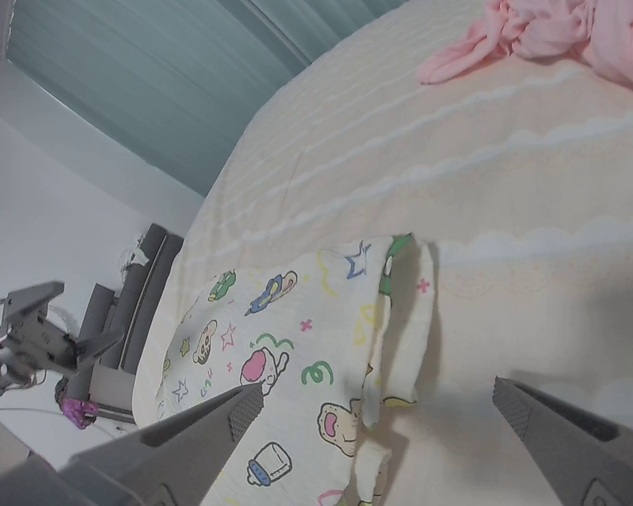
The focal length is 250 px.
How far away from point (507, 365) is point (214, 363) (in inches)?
8.47

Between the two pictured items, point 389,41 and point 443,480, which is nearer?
point 443,480

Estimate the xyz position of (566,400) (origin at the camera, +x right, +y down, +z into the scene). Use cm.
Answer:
(9.7, 6.1, 5.7)

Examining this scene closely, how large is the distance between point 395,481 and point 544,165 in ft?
0.650

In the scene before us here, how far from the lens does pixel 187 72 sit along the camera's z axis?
1283mm

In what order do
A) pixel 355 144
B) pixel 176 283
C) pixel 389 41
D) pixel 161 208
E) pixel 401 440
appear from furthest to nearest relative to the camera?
1. pixel 161 208
2. pixel 176 283
3. pixel 389 41
4. pixel 355 144
5. pixel 401 440

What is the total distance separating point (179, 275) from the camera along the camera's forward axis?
662 millimetres

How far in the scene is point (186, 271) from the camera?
1.985ft

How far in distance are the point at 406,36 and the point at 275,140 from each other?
380mm

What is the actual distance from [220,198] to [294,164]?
0.400 m

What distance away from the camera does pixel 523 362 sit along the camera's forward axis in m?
0.077

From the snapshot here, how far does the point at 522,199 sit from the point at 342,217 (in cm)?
15.0

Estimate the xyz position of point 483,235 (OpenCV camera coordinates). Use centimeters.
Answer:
(9.3, -1.1, 11.9)

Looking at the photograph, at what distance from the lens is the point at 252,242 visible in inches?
13.97

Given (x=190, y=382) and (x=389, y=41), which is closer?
(x=190, y=382)

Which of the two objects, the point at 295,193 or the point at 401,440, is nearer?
the point at 401,440

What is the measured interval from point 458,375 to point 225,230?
1.577 ft

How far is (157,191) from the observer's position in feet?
6.634

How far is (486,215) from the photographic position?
4.82 inches

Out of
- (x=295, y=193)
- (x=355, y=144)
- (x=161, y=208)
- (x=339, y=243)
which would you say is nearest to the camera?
(x=339, y=243)

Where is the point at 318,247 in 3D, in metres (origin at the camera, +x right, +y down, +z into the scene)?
(0.001, -0.006, 0.233)

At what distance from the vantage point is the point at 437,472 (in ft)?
0.264

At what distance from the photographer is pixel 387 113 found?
268 millimetres
